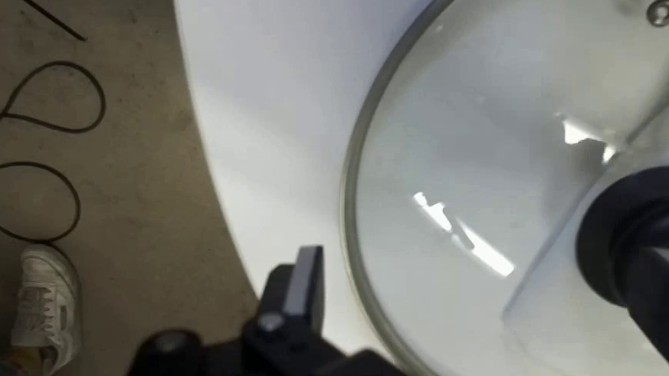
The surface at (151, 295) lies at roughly 1140 millimeters from the camera.
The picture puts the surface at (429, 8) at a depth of 227 millimeters.
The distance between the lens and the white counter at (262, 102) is 254 millimeters.
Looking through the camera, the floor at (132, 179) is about 1059 millimeters away.
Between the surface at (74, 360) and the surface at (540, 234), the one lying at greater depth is the surface at (74, 360).
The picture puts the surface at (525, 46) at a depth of 229 millimeters.
